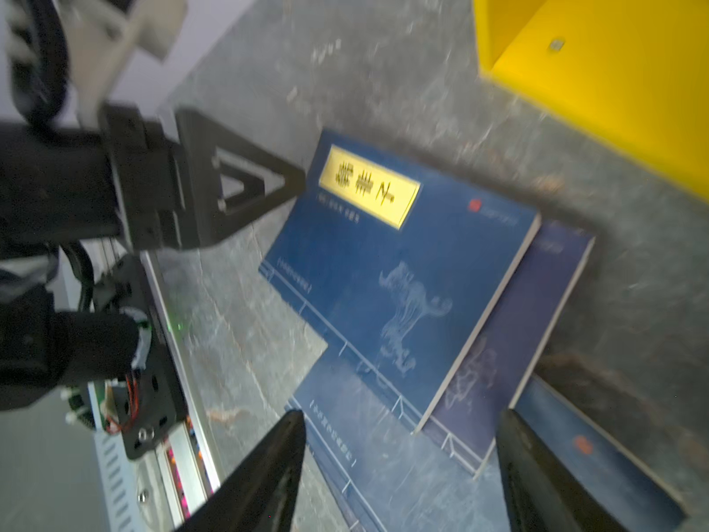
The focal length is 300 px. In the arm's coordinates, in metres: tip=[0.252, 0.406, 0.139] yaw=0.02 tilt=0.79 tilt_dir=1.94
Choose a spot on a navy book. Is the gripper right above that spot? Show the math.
Navy book: at (399, 248)
Spot straight below the gripper: (439, 392)
Gap right in the image ~ -0.025 m
Gap up in the image ~ 0.080 m
Image right, in the arm's axes = (cos(yaw), sin(yaw)) = (cos(0.02), sin(0.02)) = (1.000, 0.020)
Image up, in the arm's axes = (-sin(yaw), cos(yaw)) = (-0.020, 1.000)
Move = gap right * image right + gap up * image up = -0.025 * (1.000, 0.020) + 0.080 * (-0.020, 1.000) = (-0.027, 0.080) m
Goal = tip + move = (0.252, 0.406) + (-0.027, 0.080) = (0.225, 0.486) m
Distance to move = sqrt((-0.027)**2 + 0.080**2) = 0.084 m
Lined up (within 0.02 m)? 0.084 >= 0.02, so no
